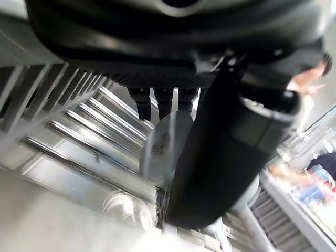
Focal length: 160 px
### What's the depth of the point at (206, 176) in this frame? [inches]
Roughly 2.4 inches.

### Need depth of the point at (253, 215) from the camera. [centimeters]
Roughly 28.0 centimeters.

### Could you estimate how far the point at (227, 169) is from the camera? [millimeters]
Roughly 55 millimeters.

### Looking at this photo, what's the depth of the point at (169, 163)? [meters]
Roughly 0.106 meters.

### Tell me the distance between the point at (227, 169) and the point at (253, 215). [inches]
Roughly 11.4 inches.

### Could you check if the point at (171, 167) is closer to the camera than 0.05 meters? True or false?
False.

